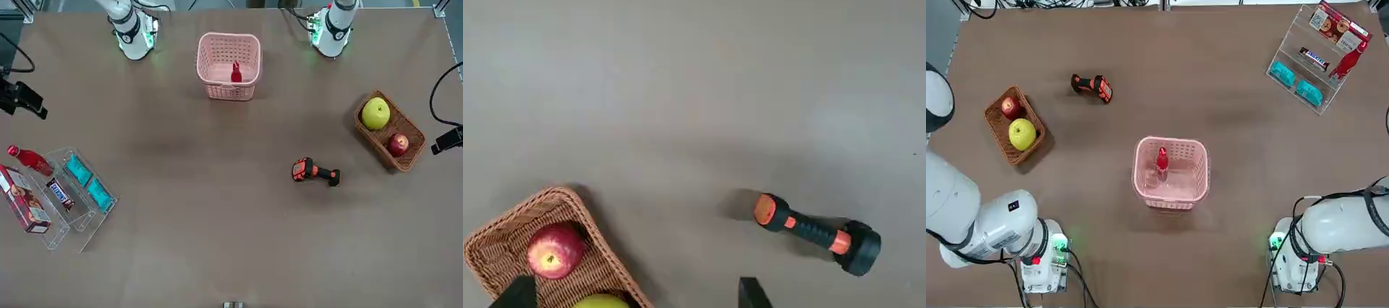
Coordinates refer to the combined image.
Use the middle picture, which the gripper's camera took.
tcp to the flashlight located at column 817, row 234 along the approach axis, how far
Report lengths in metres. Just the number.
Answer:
0.327
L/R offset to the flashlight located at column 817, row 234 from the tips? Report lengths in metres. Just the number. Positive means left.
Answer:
-0.228
